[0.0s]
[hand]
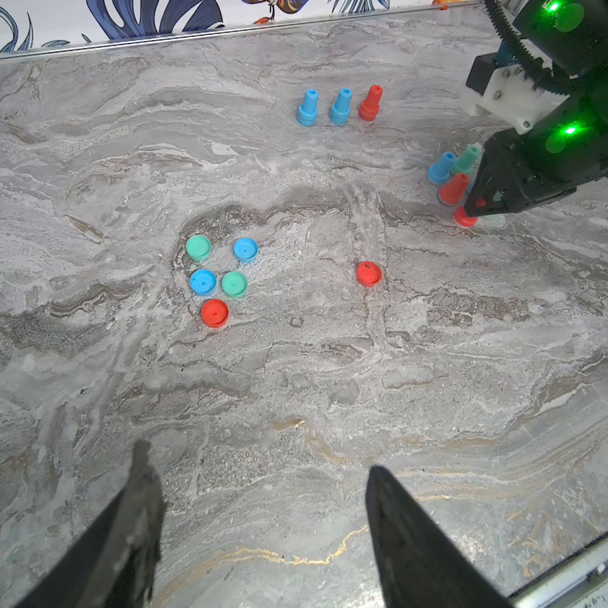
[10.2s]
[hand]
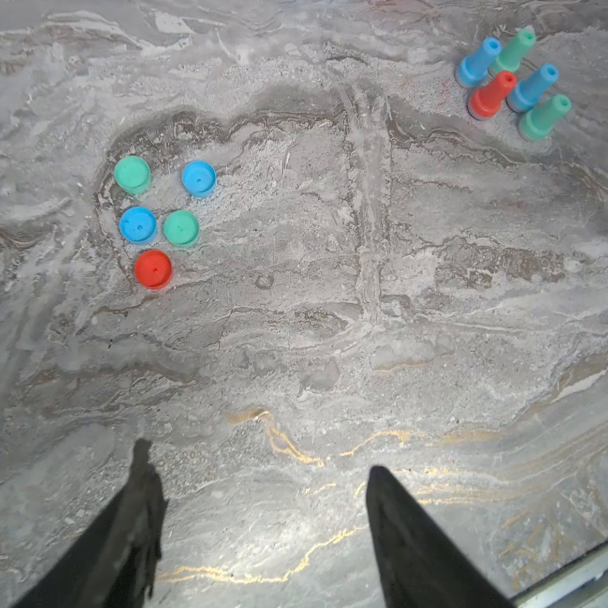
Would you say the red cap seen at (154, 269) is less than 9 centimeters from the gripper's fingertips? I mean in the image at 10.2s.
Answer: No.
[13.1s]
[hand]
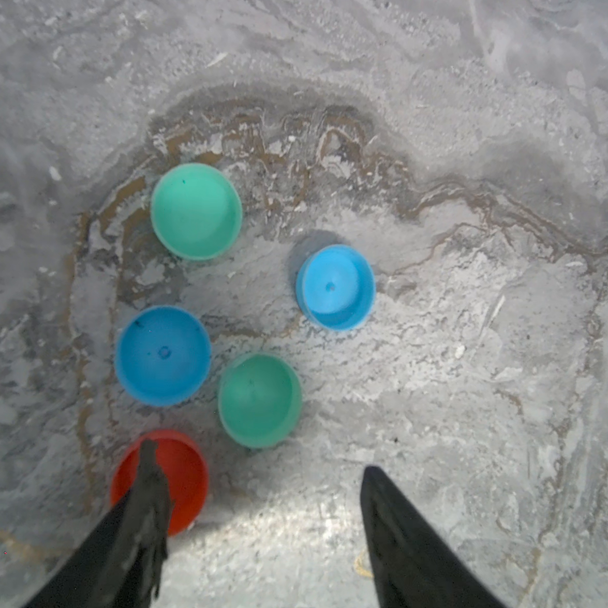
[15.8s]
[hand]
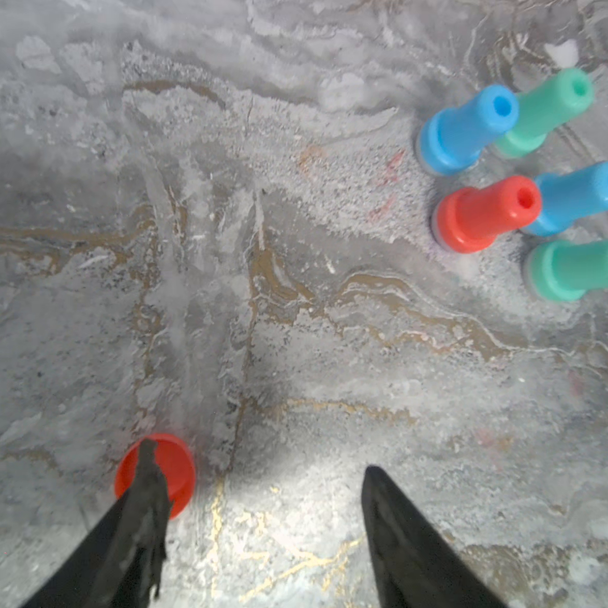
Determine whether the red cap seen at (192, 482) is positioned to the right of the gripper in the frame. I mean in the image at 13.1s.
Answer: No.
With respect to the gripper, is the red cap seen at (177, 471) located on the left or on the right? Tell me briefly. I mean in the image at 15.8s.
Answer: Confirmed: left.
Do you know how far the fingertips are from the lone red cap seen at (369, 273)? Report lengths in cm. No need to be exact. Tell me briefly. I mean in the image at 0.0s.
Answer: Roughly 31 centimeters.
